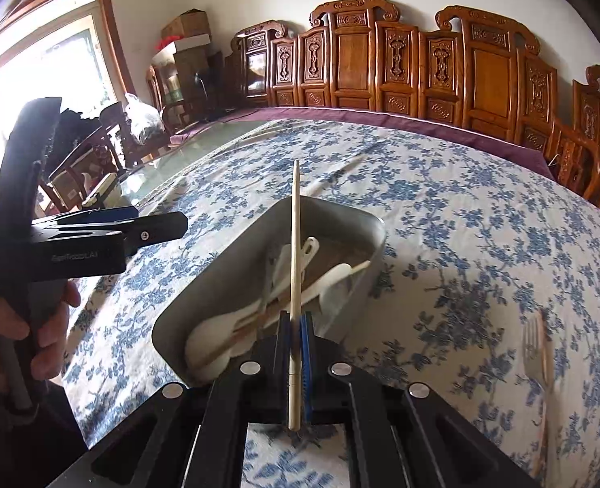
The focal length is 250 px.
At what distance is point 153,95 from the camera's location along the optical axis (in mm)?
1481

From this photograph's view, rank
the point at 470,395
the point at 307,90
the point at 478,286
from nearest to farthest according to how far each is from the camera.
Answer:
1. the point at 470,395
2. the point at 478,286
3. the point at 307,90

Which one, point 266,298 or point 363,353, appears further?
point 266,298

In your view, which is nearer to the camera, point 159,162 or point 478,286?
point 478,286

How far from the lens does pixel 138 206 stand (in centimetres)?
45.2

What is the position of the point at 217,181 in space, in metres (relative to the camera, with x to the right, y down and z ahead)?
(-0.159, -0.122, 0.455)

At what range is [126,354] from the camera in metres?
0.20

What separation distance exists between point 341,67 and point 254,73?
0.68 m

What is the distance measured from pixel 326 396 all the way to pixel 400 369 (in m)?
0.13

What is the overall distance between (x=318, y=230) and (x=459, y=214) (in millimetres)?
200

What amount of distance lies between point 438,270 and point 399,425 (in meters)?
0.21

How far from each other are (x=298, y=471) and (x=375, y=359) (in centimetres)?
10.9

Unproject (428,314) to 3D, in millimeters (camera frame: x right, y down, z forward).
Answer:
(117, 63, 199)

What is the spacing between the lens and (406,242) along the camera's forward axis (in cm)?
26.7

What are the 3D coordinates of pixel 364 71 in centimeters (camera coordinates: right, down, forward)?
(33.2, -88.2, 102.0)

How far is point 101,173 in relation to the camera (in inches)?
41.24

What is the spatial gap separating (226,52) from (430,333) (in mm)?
2117

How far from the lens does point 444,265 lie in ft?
0.77

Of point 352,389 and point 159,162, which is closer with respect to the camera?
point 352,389

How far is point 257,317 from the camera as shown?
21.0cm

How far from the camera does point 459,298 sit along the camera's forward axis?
0.20m

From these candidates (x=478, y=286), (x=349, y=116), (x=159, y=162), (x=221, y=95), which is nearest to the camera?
(x=478, y=286)

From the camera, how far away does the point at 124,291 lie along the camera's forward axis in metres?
0.28
